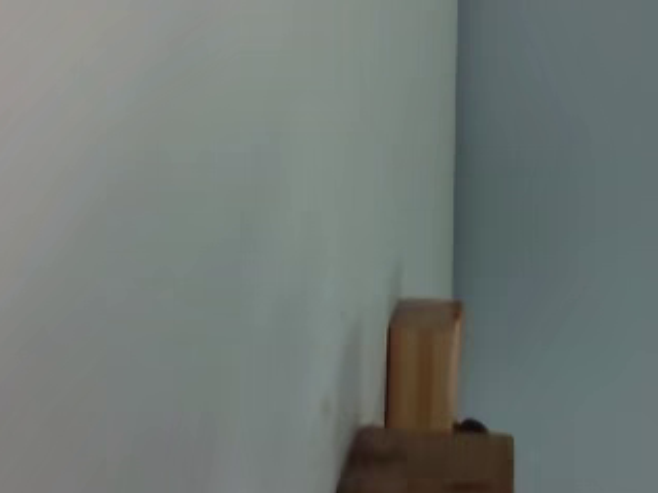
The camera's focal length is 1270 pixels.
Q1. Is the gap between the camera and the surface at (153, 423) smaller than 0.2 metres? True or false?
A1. true

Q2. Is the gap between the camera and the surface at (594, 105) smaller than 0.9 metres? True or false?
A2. true

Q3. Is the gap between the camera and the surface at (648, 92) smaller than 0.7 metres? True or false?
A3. true

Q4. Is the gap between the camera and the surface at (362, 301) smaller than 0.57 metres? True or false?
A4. true

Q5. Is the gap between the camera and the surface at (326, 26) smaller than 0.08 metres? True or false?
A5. false

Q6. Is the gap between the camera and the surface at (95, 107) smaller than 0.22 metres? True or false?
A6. true

